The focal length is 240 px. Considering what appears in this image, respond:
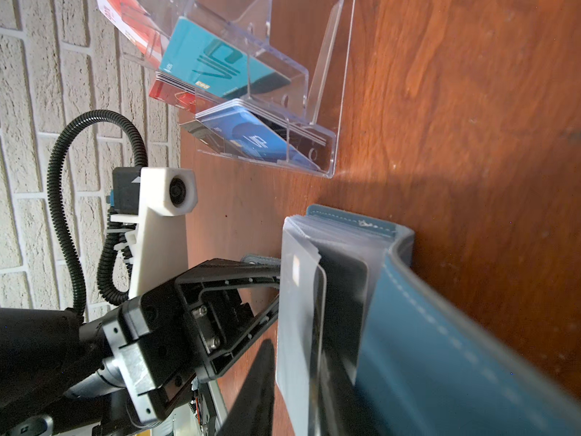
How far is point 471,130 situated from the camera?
0.263 ft

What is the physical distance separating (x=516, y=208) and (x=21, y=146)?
28.40 inches

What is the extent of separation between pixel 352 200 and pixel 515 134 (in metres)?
0.07

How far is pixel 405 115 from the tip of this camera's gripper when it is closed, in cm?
10.0

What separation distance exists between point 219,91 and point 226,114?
0.05 meters

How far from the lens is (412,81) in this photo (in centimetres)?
9.6

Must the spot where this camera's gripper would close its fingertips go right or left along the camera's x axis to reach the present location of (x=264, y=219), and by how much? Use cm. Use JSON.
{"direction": "left", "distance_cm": 2.3}

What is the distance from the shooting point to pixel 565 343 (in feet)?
0.21

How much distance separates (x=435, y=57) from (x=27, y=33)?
68.3cm

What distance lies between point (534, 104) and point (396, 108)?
4.5cm

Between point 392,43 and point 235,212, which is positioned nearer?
point 392,43

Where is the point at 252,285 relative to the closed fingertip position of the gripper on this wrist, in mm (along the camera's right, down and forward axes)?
(-25, -8, 65)

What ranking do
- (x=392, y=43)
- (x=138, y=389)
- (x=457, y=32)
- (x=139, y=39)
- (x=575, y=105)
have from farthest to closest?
(x=139, y=39) → (x=138, y=389) → (x=392, y=43) → (x=457, y=32) → (x=575, y=105)

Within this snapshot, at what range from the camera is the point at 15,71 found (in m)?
0.45

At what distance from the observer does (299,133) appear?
12.0 cm

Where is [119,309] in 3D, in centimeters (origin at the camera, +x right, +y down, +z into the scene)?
(-9.5, 4.8, 13.9)

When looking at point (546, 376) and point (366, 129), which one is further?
point (366, 129)

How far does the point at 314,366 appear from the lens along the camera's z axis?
0.296ft

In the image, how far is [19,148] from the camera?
47.5cm

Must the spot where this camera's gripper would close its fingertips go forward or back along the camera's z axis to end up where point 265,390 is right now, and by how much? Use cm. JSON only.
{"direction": "back", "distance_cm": 2.4}

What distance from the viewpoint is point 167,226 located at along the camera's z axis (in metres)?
0.17

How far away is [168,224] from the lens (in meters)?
0.17

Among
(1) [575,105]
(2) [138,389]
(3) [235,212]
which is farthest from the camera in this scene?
(3) [235,212]

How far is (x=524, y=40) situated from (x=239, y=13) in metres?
0.10

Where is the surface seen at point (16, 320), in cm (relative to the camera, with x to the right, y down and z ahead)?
(-17.3, 6.1, 15.9)

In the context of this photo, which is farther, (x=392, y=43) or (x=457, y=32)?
(x=392, y=43)

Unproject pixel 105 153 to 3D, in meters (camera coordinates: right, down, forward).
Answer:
(-0.411, -0.135, 0.550)
